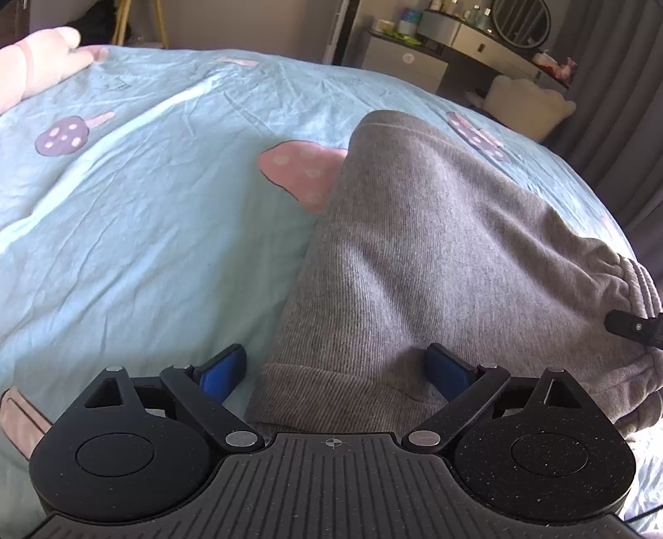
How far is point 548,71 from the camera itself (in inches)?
47.76

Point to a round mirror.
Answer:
[517,20]

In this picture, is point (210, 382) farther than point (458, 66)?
No

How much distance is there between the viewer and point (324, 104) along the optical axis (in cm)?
36.1

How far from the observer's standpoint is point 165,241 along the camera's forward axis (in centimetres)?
18.1

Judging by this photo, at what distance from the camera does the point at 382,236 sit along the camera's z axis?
0.532 ft

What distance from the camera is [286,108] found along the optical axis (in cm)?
33.6

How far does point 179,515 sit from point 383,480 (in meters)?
0.038

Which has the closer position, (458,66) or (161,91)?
(161,91)

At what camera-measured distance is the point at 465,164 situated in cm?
21.2

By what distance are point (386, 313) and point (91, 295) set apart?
0.169 meters

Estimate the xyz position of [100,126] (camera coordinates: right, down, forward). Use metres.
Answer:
(-0.270, -0.171, 0.254)

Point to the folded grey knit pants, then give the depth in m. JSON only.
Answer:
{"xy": [435, 265], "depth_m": 0.162}

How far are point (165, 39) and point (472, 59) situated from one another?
1.752m

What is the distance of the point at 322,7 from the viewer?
4.125 feet

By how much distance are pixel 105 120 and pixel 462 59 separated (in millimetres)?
1612

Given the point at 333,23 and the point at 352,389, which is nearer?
the point at 352,389

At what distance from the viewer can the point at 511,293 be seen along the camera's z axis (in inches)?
6.72

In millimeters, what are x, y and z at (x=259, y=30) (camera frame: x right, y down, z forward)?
(-429, -1411, 1353)
